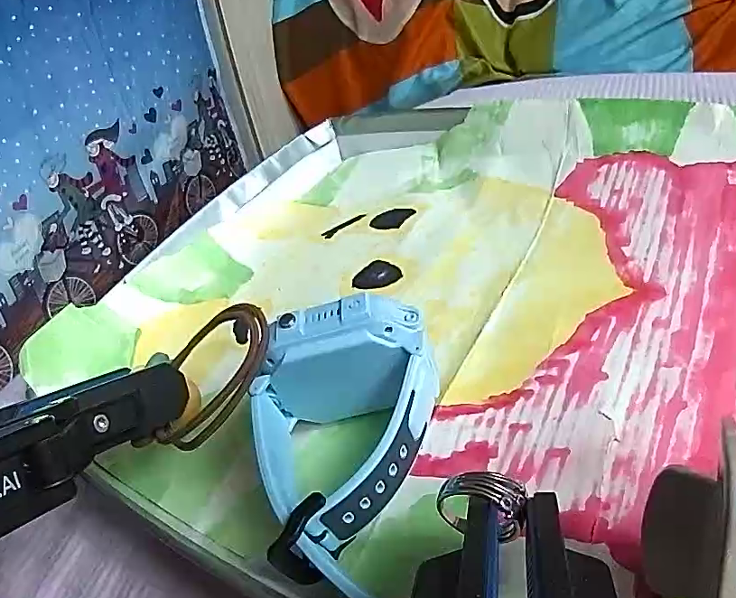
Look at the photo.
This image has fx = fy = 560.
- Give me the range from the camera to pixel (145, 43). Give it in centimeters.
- 91.8 cm
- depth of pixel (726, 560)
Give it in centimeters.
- 6.1 cm
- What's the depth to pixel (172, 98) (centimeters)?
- 98.8 cm
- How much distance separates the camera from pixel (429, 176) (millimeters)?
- 296 mm
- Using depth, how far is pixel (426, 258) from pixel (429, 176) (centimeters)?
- 7.4 cm
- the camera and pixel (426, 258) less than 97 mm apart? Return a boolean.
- false
